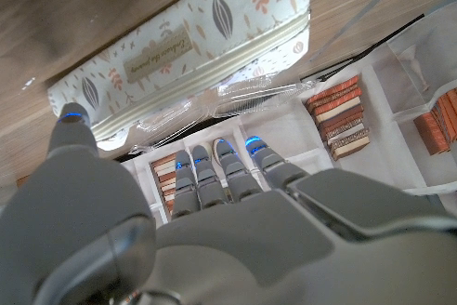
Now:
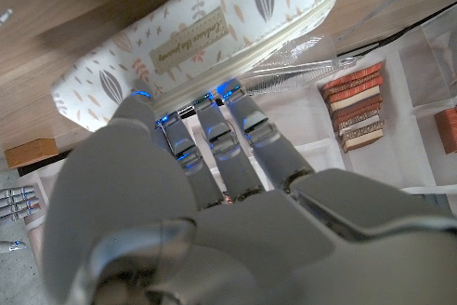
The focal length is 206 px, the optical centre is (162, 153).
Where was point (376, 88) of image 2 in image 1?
[357, 99]
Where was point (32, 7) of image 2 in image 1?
[49, 74]
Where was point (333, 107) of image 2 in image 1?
[319, 119]
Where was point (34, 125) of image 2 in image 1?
[44, 155]
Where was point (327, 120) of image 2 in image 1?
[314, 131]
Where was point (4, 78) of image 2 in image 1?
[23, 121]
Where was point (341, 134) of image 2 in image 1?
[329, 143]
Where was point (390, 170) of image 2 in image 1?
[381, 174]
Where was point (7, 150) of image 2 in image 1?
[19, 179]
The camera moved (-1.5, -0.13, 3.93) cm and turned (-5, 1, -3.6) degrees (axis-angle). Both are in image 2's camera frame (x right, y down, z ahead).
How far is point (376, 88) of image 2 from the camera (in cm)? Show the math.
In image 1: (357, 99)
Lens distortion: small, but non-square pixels can throw off triangulation
Estimated depth: about 57.3 cm
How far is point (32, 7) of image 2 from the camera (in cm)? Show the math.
In image 1: (49, 74)
Lens distortion: small, but non-square pixels can throw off triangulation
Estimated depth: about 11.6 cm
